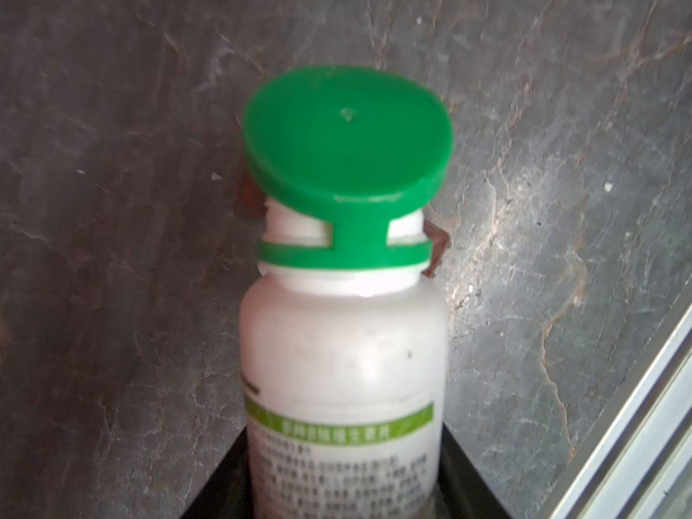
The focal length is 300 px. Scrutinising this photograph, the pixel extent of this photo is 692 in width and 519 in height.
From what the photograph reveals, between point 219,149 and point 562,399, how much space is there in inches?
10.35

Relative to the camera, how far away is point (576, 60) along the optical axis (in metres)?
0.179

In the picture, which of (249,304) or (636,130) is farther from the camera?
(636,130)

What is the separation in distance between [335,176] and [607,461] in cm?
27.2

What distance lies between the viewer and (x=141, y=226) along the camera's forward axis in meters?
0.182

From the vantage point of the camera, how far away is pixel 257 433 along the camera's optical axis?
0.062 m

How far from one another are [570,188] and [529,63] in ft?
0.243

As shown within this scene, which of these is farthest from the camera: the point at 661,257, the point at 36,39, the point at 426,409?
the point at 661,257

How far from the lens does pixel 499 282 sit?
0.625 feet

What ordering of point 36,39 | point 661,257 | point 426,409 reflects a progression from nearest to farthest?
point 426,409, point 36,39, point 661,257

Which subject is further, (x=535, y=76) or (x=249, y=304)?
(x=535, y=76)

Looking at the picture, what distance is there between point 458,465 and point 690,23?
0.891 feet

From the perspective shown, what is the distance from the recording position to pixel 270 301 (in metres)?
0.059

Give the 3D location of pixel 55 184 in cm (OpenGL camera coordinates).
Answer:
(-17.4, 4.2, -17.8)

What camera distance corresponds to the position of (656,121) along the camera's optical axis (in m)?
0.184

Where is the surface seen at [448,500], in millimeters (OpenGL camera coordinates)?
(23, -51, -68)

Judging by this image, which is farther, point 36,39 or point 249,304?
point 36,39

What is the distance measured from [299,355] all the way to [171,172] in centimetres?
17.0

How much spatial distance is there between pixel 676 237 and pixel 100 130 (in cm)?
35.8

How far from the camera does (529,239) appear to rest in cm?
18.9

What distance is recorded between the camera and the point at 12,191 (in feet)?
0.583

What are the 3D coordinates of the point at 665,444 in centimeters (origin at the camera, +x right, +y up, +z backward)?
(21.2, -11.5, -20.4)

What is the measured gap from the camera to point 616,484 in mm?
206
